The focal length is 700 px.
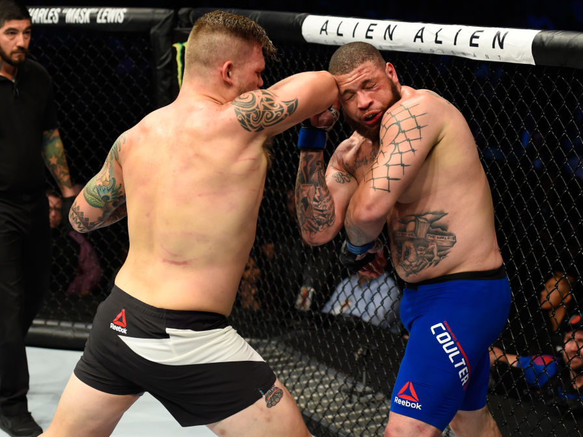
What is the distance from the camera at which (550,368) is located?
121 inches

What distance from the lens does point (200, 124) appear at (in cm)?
161

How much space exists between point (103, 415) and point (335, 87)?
39.1 inches

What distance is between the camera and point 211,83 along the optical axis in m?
1.70

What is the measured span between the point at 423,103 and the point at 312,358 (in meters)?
1.80

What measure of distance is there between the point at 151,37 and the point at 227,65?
1709mm

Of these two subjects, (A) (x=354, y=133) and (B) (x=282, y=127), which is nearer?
(B) (x=282, y=127)

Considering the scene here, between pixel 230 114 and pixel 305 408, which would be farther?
pixel 305 408

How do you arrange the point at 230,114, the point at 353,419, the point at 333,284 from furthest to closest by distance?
1. the point at 333,284
2. the point at 353,419
3. the point at 230,114

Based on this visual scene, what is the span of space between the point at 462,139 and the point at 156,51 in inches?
72.4

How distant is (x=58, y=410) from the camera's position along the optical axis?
1677mm

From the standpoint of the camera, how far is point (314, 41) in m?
2.70

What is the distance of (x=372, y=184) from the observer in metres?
1.79

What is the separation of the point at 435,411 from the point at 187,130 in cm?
94

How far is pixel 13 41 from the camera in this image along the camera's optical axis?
9.04 ft

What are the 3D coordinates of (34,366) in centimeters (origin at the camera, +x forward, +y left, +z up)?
(341, 125, -72)

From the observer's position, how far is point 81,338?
11.8 ft

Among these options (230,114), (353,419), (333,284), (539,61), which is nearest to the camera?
(230,114)

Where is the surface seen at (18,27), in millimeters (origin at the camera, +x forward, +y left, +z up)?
(2762, 1075, 752)

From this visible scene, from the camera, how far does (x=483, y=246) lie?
1.90m

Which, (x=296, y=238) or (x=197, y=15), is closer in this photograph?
(x=197, y=15)

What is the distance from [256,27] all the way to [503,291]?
0.97 m

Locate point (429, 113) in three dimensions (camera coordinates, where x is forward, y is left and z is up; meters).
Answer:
(1.81, -0.36, 0.27)
